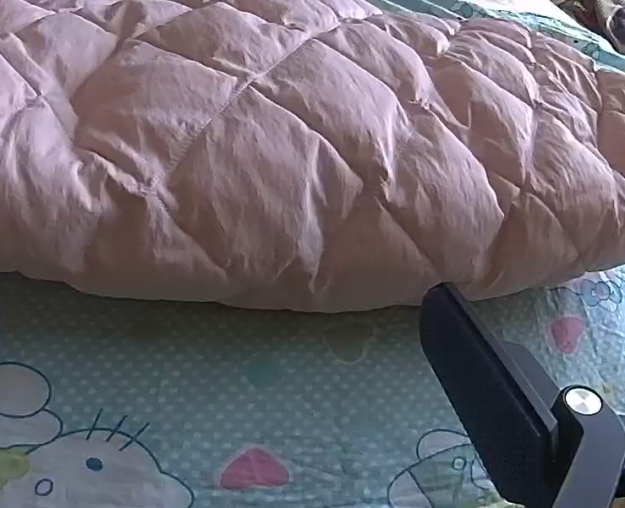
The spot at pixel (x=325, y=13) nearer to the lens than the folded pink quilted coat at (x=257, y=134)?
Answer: No.
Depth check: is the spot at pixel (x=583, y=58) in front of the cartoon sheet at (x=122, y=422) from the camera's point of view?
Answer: No.
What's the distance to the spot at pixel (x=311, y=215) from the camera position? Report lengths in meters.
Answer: Approximately 0.219 m.
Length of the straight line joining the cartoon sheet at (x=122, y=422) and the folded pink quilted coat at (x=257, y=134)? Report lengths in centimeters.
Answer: Estimated: 14.4 cm.
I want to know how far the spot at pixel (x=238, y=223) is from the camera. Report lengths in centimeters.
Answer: 20.6 cm.
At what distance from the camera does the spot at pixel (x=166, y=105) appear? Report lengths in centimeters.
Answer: About 21.0 cm from the camera.
